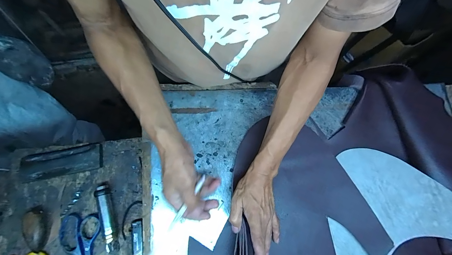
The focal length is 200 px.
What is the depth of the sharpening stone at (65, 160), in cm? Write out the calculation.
Edges: (18, 170), (102, 155)
Physical size parallel to the image plane: about 17.7 cm
Apparent size = sqrt((102 - 18)^2 + (170 - 155)^2) = 85 px
Depth = focal length * physical size / apparent size = 200 * 17.7 / 85 = 41.6 cm
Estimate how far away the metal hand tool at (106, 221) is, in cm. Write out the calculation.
Edges: (100, 183), (115, 252)
Physical size parallel to the image plane: about 13.6 cm
Apparent size = sqrt((115 - 100)^2 + (252 - 183)^2) = 71 px
Depth = focal length * physical size / apparent size = 200 * 13.6 / 71 = 38.3 cm
